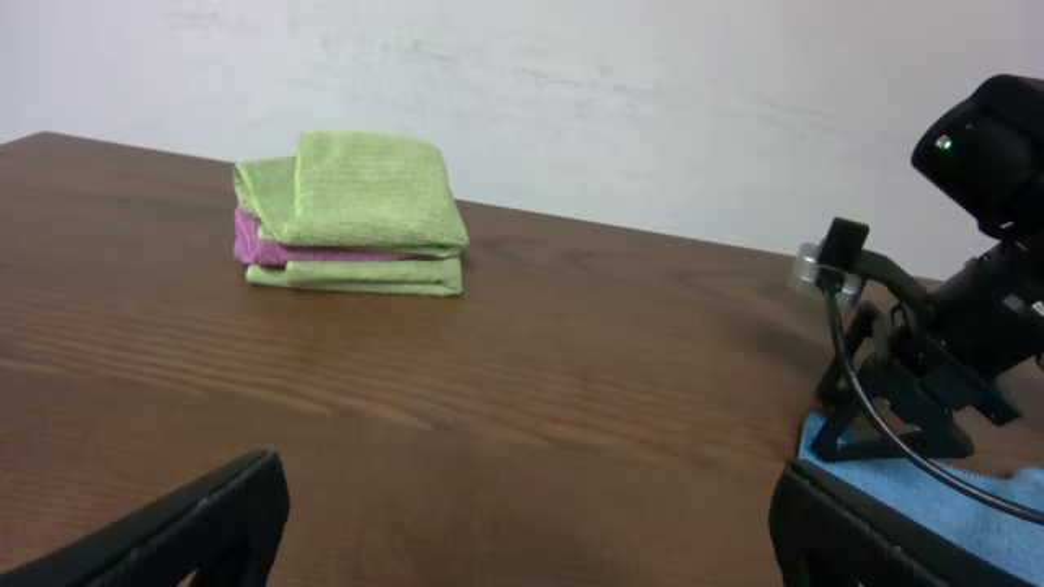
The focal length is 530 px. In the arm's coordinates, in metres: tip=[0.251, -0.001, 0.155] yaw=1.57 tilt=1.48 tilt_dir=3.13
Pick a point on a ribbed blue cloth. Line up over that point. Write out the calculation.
Ribbed blue cloth: at (1002, 538)
Where the gripper would land: below the image
Gap right in the image ≈ 0.319 m
Gap up in the image ≈ 0.130 m
Image right, in the arm's axes = (cos(yaw), sin(yaw)) = (cos(1.57), sin(1.57)) = (0.001, 1.000)
Image up, in the arm's axes = (-sin(yaw), cos(yaw)) = (-1.000, 0.001)
Move = gap right × image right + gap up × image up = 0.319 × (0.001, 1.000) + 0.130 × (-1.000, 0.001) = (-0.130, 0.319) m
Target = tip + move = (0.251, -0.001) + (-0.130, 0.319) = (0.121, 0.318) m
Length of the move = √((-0.130)² + 0.319²) = 0.344 m
Lined up before moving (within 0.02 m)? 0.344 ≥ 0.02, so no
